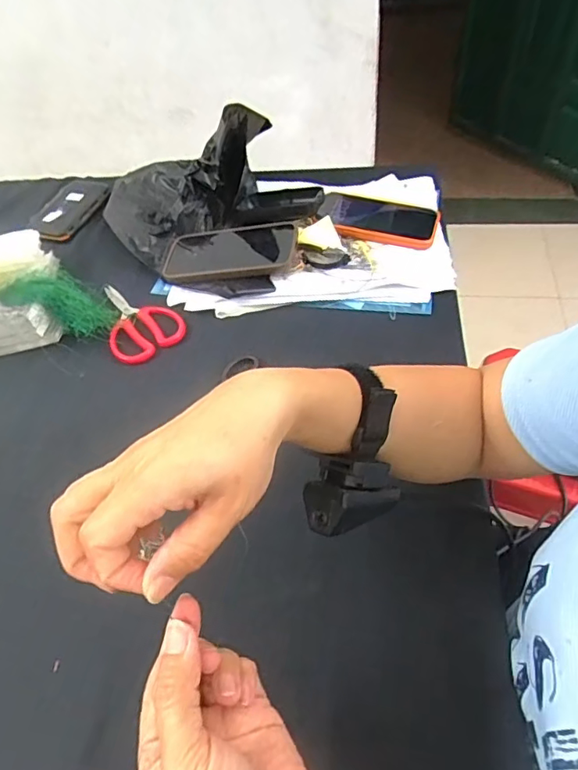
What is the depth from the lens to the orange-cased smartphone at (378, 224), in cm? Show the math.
Edge pixels: (318, 211), (435, 232)
Physical size across the line of sight ~ 15.1 cm
Size in pixels = sqrt((435 - 318)**2 + (232 - 211)**2) = 119 px
Focal length ~ 530 px
Depth = focal length * physical size / size in pixels = 530 * 15.1 / 119 = 67.3 cm
